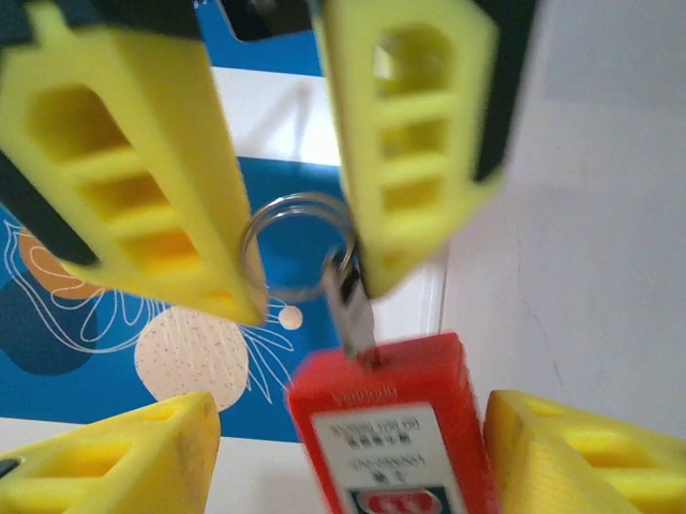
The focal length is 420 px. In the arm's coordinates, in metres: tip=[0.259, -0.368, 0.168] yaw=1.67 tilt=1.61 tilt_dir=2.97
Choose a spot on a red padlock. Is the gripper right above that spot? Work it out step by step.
Red padlock: at (392, 427)
Going straight down, the gripper lands at: (350, 413)
Gap right in the picture ~ 0.002 m
Gap up in the picture ~ -0.007 m
Picture right, in the arm's axes = (cos(yaw), sin(yaw)) = (cos(1.67), sin(1.67)) = (-0.099, 0.995)
Picture up, in the arm's axes = (-sin(yaw), cos(yaw)) = (-0.995, -0.099)
Move = gap right * picture right + gap up * picture up = 0.002 * (-0.099, 0.995) + (-0.007) * (-0.995, -0.099) = (0.007, 0.003) m
Target = tip + move = (0.259, -0.368) + (0.007, 0.003) = (0.266, -0.365) m
Length of the move = sqrt(0.007**2 + 0.003**2) = 0.008 m
Lined up (within 0.02 m)? 0.008 < 0.02, so yes
